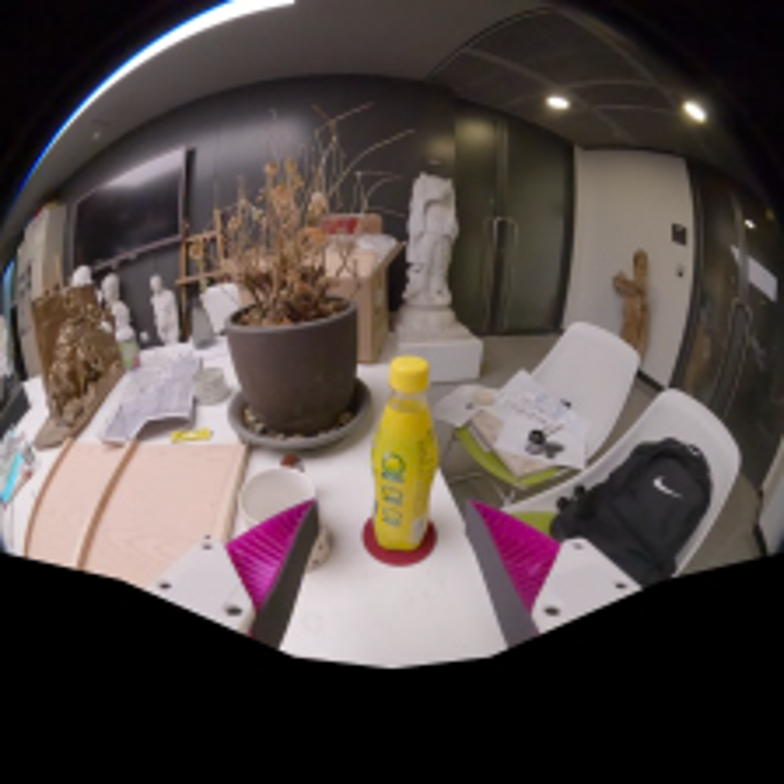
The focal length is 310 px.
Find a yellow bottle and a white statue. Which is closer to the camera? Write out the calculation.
Yellow bottle: pixel (404, 446), depth: about 24.3 cm
White statue: pixel (166, 320), depth: about 192.1 cm
Depths: 24.3 < 192.1
Closer: yellow bottle
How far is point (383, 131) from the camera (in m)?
1.91
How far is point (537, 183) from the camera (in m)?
2.52
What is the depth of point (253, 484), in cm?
30.1
